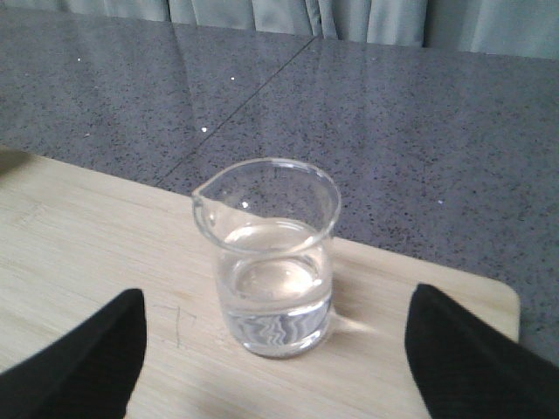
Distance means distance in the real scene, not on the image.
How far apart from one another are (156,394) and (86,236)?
0.329 ft

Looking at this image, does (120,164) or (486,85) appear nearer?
(120,164)

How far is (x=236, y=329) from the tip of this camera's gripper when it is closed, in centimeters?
4.3

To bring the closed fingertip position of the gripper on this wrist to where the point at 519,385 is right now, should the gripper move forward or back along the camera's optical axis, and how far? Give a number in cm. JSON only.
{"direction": "back", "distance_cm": 4.7}

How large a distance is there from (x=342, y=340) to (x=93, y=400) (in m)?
0.100

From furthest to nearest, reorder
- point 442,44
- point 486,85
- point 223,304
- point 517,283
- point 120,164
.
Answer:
point 442,44 > point 486,85 > point 120,164 > point 517,283 > point 223,304

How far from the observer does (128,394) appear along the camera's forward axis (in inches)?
3.92

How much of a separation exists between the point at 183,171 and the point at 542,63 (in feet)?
1.147

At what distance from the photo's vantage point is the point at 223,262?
0.132m

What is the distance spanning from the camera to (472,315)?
9.6cm

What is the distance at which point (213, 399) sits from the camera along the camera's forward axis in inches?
5.77

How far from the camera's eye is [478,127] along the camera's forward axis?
31.8cm

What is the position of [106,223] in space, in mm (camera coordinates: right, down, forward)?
(-92, 12, 224)

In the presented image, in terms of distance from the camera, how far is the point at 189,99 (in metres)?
0.380

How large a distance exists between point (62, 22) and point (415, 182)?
1.800ft

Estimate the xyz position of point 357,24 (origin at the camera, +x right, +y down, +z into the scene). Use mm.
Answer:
(83, -196, 479)

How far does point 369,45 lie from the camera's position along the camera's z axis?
0.464 m

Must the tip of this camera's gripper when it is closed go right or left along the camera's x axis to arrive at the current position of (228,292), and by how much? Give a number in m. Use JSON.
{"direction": "left", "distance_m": 0.019}

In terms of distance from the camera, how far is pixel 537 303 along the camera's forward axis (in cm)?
19.2

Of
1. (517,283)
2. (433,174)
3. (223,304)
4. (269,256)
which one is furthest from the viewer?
(433,174)

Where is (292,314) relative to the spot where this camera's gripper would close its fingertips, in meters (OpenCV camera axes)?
(0.002, 0.007, 0.026)

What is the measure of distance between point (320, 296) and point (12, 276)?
0.146 m

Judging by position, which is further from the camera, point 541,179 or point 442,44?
point 442,44

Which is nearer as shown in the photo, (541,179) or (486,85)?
(541,179)

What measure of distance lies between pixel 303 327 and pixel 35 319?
0.113 m

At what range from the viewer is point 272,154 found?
302 millimetres

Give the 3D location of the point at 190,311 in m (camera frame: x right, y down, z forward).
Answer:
(-0.038, 0.046, 0.176)
